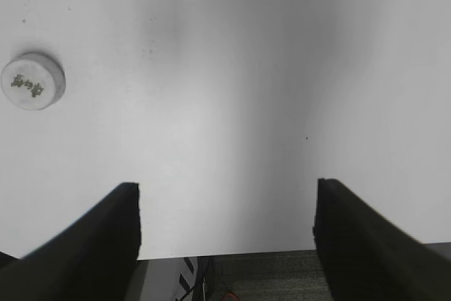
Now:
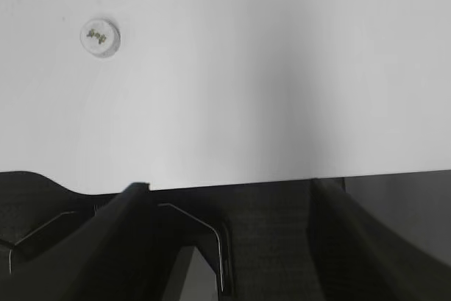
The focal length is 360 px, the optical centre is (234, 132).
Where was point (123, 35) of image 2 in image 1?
[68, 72]
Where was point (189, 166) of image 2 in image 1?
[177, 235]
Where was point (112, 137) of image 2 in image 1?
[74, 204]
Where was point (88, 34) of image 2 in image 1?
[14, 83]
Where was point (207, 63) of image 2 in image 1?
[200, 116]
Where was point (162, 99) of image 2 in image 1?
[137, 161]
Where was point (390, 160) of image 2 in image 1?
[424, 231]
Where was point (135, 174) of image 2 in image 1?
hidden
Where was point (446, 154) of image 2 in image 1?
out of view
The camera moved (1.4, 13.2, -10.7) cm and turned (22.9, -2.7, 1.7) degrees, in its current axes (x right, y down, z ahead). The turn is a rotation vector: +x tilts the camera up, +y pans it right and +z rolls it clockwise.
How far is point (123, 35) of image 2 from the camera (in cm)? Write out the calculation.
Match in image 1: (68, 72)
Lens distortion: small
Corrected for the turn = (68, 72) rotated by (-22.9, 2.7, -1.7) degrees = (86, 223)
Disparity in y = 223 - 35 = 188 px
Pixels from centre = 223 - 132 = 91 px
Depth = (focal length * move down - pixels from centre * move ahead) / disparity = (360 * 13.2 - 91 * (-10.7)) / 188 = (4752 - (-973.7)) / 188 = 5725.7 / 188 = 30.5 cm
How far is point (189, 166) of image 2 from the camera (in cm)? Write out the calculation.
Match in image 1: (177, 235)
Lens distortion: small
Corrected for the turn = (177, 235) rotated by (-22.9, 2.7, -1.7) degrees = (189, 423)
Disparity in y = 423 - 166 = 257 px
Pixels from centre = 423 - 132 = 291 px
Depth = (focal length * move down - pixels from centre * move ahead) / disparity = (360 * 13.2 - 291 * (-10.7)) / 257 = (4752 - (-3113.7)) / 257 = 7865.7 / 257 = 30.6 cm
